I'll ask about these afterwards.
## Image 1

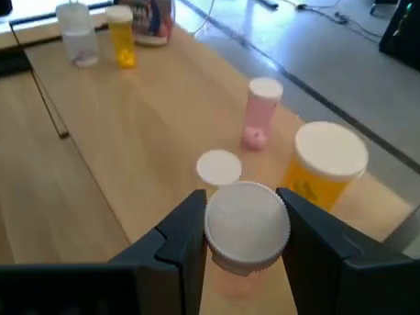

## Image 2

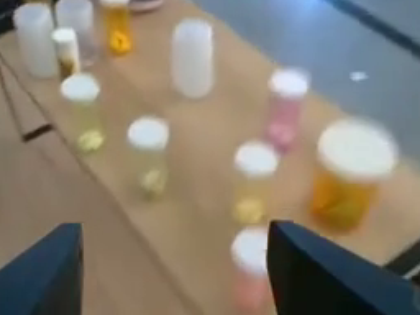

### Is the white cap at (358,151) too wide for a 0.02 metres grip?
yes

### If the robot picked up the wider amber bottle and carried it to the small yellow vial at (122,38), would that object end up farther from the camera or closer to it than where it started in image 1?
farther

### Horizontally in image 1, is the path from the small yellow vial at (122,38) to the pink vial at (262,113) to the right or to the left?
right

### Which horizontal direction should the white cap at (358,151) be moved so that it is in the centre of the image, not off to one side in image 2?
left

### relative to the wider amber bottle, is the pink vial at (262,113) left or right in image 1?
left

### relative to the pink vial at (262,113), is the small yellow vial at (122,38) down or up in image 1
up

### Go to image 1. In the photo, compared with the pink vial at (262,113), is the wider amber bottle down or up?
down

